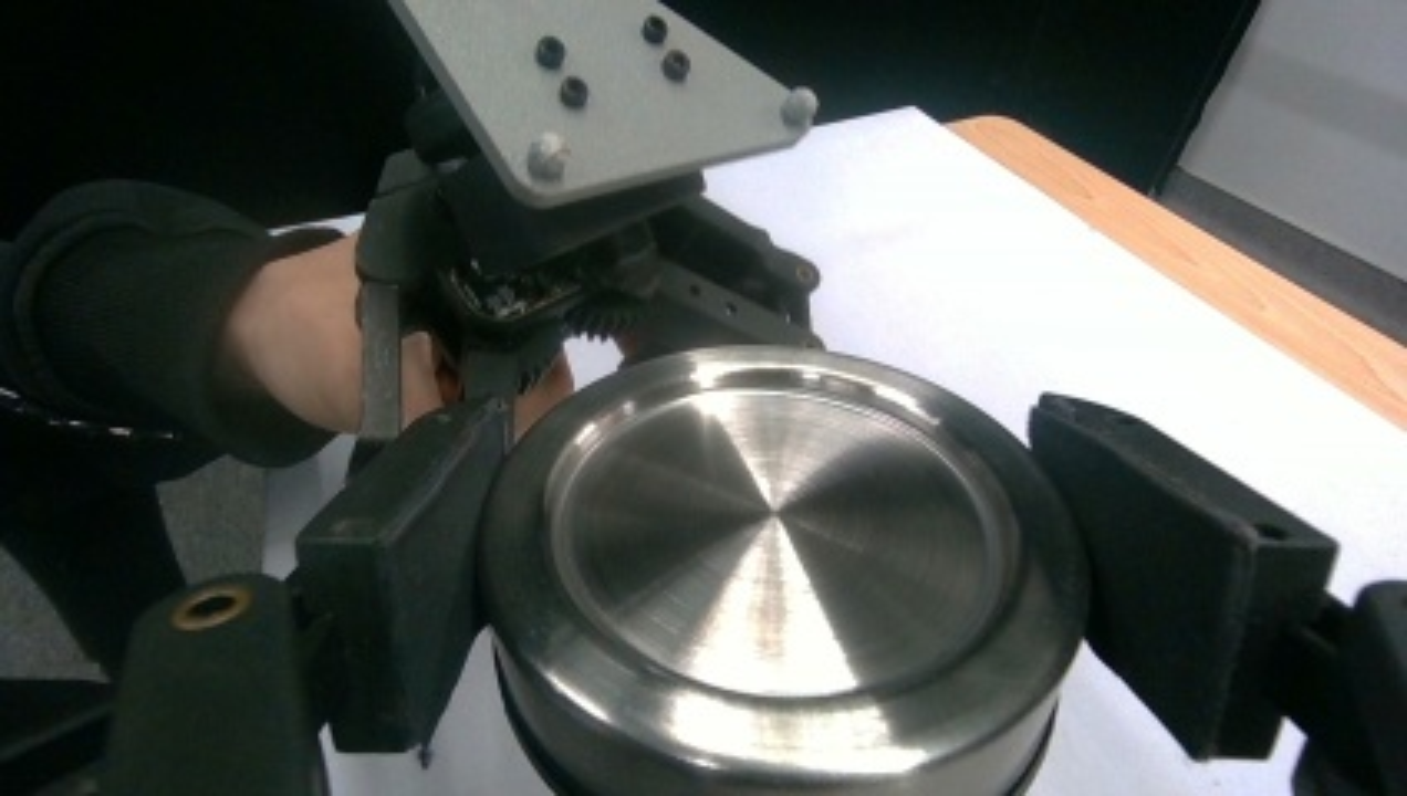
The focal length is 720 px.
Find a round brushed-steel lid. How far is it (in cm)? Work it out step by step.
Pixel: (784, 565)
Endpoints: (482, 573), (1083, 568)
Size in the image = sqrt((1083 - 482)**2 + (573 - 568)**2) = 601 px
Actual size ~ 6.5 cm
Depth = focal length * actual size / size in the image = 720 * 6.5 / 601 = 7.8 cm
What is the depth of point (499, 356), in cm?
16.3
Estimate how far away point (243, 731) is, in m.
0.048
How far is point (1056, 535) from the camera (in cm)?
8.1
